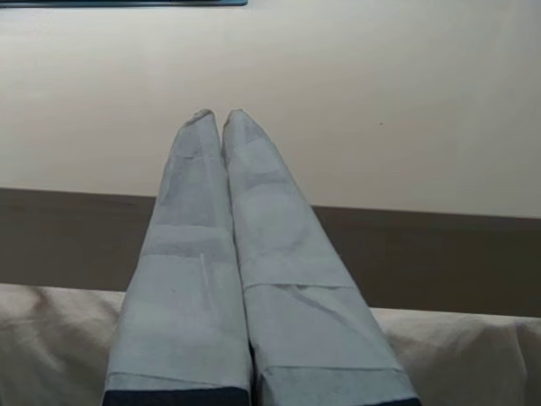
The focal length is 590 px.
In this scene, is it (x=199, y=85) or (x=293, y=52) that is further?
(x=293, y=52)

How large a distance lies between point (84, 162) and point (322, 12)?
31.4 centimetres

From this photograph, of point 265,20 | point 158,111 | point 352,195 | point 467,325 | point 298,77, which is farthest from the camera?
point 467,325

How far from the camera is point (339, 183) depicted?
1.227 ft

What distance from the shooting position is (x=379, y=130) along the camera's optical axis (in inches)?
16.65

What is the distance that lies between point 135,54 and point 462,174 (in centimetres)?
26.9

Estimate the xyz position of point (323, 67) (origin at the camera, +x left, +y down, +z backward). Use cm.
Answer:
(-4.2, -11.2, -48.9)

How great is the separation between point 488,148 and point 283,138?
0.14m

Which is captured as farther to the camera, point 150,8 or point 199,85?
point 150,8

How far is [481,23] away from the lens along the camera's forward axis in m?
0.58

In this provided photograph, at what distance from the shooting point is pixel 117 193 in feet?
1.12

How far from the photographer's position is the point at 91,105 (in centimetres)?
41.2

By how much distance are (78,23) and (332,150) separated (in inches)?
10.91

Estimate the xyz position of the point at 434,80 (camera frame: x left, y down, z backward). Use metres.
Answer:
(-0.127, -0.098, -0.485)

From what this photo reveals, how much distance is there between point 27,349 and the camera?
2.103ft

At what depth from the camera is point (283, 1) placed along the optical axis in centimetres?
58.7

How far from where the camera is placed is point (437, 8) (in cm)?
60.0

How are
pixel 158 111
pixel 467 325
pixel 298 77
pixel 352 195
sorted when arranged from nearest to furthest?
1. pixel 352 195
2. pixel 158 111
3. pixel 298 77
4. pixel 467 325

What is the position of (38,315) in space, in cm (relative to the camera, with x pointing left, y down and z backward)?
(26.4, 12.9, -64.3)

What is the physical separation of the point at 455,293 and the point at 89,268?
9.53 inches

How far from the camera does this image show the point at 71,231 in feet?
1.18

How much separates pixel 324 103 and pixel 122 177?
16.9cm

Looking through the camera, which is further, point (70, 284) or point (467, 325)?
point (467, 325)
